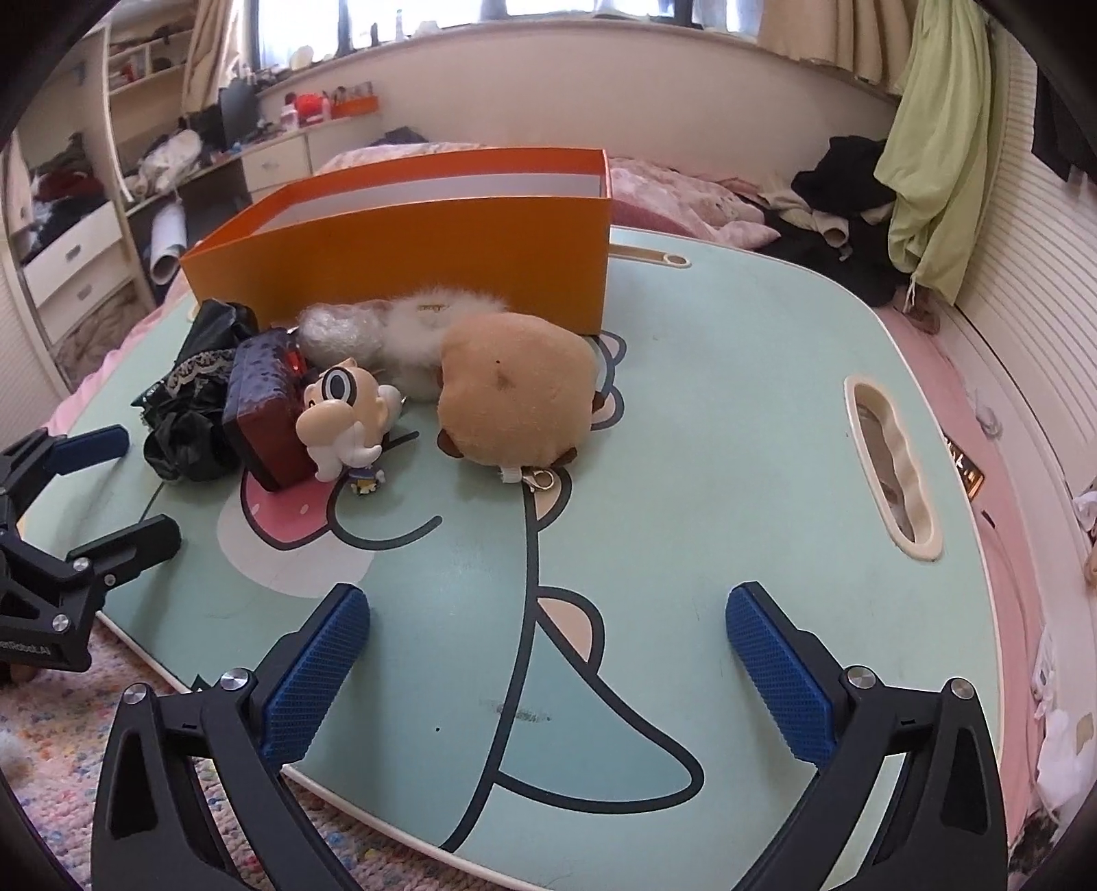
What's the camera depth reading for the tan plush seen at (515, 390)? (in cm) A rough figure will do. 13 centimetres.
I'm wondering whether the tan plush seen at (515, 390) is less wide than 10 centimetres. Yes.
How far into the scene is the dark case seen at (264, 410), counting from the camera? (in cm) A rough figure will do. 12 centimetres.
Checking: how far is the tan plush seen at (515, 390) from the dark case seen at (264, 410)? (in cm) A rough figure will do. 8 centimetres.
